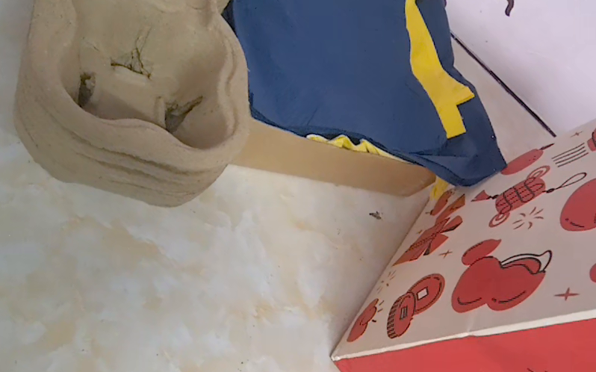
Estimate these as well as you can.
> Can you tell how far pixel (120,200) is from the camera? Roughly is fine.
306 millimeters
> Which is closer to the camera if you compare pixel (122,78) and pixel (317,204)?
Pixel (122,78)
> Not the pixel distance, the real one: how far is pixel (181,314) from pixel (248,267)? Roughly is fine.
57 millimeters
